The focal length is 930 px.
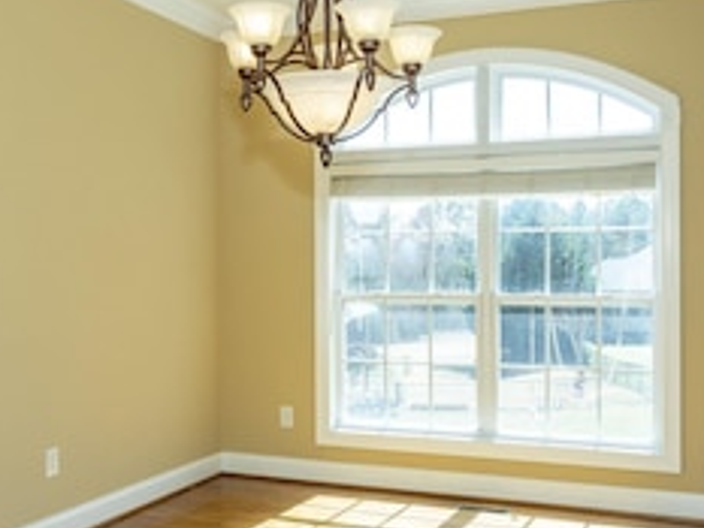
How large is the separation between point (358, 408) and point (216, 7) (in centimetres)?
241

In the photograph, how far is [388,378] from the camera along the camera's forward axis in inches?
207

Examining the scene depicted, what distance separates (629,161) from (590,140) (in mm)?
228

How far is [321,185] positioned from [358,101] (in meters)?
2.60

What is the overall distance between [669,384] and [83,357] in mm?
2861

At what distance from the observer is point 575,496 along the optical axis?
15.7 ft

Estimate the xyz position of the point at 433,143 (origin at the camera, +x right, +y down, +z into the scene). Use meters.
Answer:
(0.44, -0.66, 5.12)

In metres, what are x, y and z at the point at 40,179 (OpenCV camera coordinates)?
(-1.37, -0.37, 4.00)

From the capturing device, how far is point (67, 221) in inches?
164

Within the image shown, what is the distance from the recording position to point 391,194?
514 cm

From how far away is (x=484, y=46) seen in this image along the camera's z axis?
497cm

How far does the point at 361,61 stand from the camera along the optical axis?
8.91 ft

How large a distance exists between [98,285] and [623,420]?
2.73 metres

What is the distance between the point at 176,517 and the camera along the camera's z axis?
4565 millimetres

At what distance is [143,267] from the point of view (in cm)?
474

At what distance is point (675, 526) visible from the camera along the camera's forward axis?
4496 millimetres

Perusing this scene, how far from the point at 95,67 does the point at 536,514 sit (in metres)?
3.09

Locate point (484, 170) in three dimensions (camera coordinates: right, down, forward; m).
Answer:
(0.70, -0.49, 4.97)
